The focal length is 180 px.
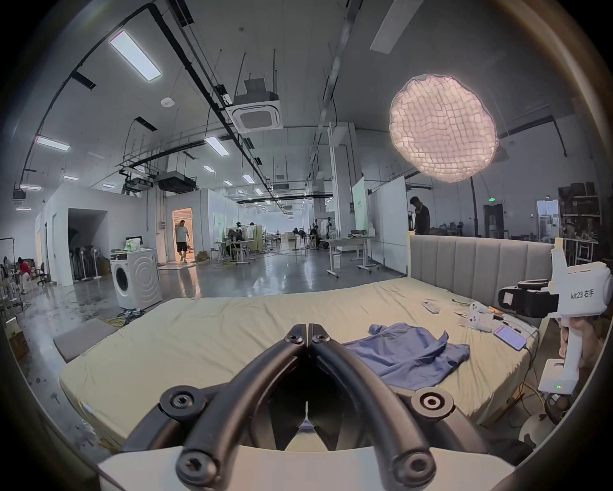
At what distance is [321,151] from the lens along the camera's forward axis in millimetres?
7213

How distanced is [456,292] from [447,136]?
3.460ft

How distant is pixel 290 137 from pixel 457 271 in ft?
25.868

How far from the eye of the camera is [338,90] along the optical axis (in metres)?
4.167

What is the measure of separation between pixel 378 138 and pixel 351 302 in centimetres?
814.1

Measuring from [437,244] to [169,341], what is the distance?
5.293 ft

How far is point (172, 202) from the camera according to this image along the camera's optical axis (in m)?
6.383

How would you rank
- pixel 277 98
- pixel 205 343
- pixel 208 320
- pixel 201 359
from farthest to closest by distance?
1. pixel 277 98
2. pixel 208 320
3. pixel 205 343
4. pixel 201 359

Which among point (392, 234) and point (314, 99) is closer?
point (392, 234)

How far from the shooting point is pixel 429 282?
3.639 ft

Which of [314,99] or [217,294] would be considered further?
[314,99]

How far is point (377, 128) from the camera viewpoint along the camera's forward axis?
20.511 feet

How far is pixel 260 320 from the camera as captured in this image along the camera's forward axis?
2.847 feet

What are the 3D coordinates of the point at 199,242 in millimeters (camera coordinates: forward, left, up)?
(6642, 4389, 143)

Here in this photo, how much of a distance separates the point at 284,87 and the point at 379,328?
6.109 m

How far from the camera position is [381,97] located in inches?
166.51

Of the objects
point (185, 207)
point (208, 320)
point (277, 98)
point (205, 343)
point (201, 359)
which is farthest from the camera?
point (185, 207)

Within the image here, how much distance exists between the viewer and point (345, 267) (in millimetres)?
4293

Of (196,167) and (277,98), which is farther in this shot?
(196,167)

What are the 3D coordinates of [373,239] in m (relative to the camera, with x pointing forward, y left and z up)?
(4.396, -1.688, 0.177)

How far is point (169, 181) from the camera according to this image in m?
5.376

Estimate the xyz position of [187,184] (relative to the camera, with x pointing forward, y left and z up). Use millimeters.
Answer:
(6108, 4849, 2521)

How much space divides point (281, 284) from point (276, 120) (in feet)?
10.865
